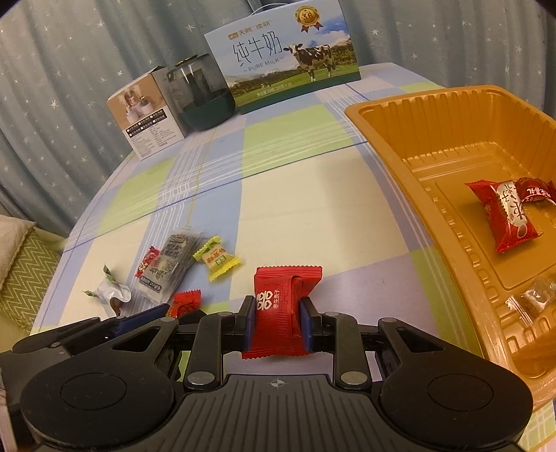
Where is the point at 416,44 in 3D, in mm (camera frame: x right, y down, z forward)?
(406, -545, 553)

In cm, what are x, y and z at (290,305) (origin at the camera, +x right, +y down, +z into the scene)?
(0.7, 4.1, 13.1)

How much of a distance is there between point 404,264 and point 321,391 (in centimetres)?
14.8

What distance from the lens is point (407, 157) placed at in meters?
0.25

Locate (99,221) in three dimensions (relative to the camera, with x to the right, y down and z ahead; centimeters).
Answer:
(-34.5, -1.3, 42.0)

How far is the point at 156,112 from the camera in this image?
19.69 inches

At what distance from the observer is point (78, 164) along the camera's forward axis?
2.562 ft

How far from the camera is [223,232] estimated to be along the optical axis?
26.7 cm

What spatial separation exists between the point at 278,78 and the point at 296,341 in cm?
50.3

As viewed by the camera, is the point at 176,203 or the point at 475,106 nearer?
the point at 475,106

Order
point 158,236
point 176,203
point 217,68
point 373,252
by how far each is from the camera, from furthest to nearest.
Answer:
point 217,68, point 176,203, point 158,236, point 373,252

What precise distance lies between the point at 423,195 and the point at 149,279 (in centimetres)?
23.2

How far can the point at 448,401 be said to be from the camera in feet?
0.13

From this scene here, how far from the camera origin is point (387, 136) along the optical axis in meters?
0.24

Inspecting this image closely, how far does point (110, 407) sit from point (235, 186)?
0.982 ft

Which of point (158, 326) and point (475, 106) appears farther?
point (475, 106)

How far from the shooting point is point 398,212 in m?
0.21

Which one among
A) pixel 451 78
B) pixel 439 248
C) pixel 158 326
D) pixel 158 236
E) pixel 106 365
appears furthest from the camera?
pixel 451 78

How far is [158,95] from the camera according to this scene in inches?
18.81

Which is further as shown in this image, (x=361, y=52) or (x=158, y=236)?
(x=361, y=52)

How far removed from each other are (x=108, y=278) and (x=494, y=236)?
37.9 cm

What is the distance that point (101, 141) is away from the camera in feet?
2.47

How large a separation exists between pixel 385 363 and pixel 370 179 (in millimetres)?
209
